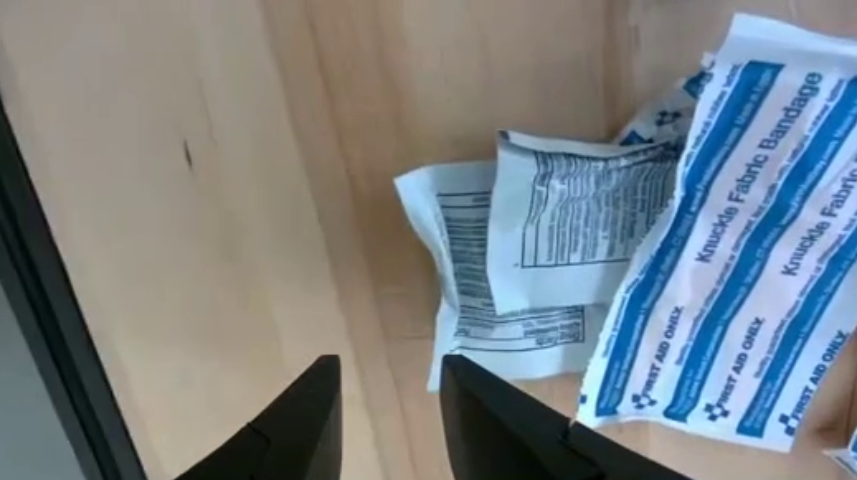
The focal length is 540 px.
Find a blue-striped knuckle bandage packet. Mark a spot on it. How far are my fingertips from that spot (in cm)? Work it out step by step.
Where the fingertips would meet: at (404, 387), depth ~ 10.9 cm
Blue-striped knuckle bandage packet: at (727, 271), depth ~ 11.4 cm
Ahead = object depth - fingertip depth = 11.4 - 10.9 = 0.5 cm
Right of the fingertips ~ 7.0 cm
Down from the fingertips ~ -2.4 cm
Straight-line distance = sqrt(ahead**2 + right**2 + down**2) = sqrt(0.5**2 + 7.0**2 + (-2.4)**2) = 7.4 cm
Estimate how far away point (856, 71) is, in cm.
9.9
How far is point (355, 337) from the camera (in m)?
0.136
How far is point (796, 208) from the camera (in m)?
0.108
